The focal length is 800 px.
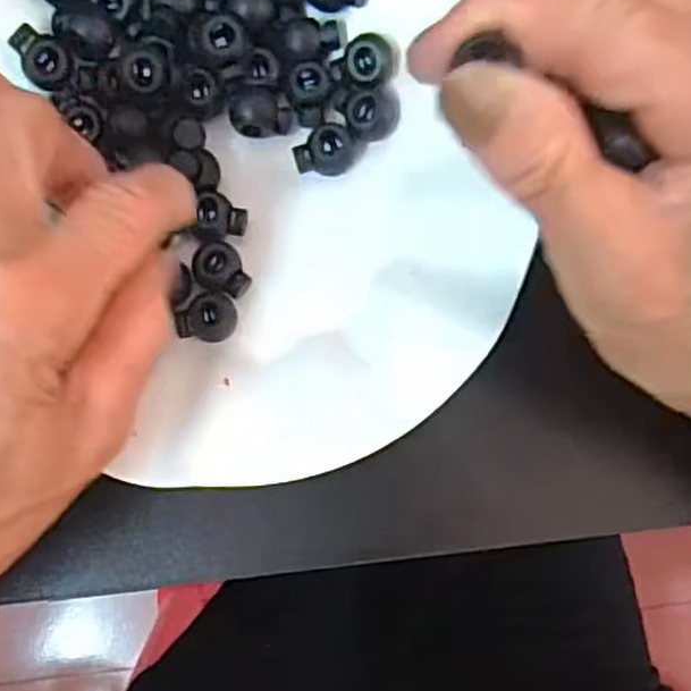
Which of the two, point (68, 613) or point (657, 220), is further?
point (68, 613)

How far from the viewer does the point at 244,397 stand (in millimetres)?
252

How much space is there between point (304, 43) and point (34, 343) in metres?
0.143

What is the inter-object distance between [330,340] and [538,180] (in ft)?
0.325

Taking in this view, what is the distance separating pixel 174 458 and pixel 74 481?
51 mm

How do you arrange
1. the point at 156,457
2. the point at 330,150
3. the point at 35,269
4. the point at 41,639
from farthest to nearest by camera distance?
1. the point at 41,639
2. the point at 330,150
3. the point at 156,457
4. the point at 35,269

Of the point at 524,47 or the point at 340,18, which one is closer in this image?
the point at 524,47

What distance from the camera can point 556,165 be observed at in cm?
17.6

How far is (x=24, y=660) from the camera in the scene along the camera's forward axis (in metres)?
1.027

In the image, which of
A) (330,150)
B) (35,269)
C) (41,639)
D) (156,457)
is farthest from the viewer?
(41,639)

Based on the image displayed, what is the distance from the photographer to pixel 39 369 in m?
0.172

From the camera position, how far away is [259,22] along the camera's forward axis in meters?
0.263

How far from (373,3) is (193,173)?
0.078 metres

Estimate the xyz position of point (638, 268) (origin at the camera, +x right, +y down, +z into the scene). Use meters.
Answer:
(0.062, -0.016, 0.180)

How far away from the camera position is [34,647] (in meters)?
1.039

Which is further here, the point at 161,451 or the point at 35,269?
the point at 161,451

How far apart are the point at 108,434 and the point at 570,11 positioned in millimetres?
139

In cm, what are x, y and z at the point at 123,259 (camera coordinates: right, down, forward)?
(-5.3, -2.0, 19.2)

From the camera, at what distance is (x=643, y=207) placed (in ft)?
0.605

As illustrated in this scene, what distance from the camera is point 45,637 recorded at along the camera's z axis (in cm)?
104.9

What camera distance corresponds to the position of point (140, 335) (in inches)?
8.07

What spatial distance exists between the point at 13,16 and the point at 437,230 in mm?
145

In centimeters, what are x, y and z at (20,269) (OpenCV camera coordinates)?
(-6.9, -1.6, 17.0)
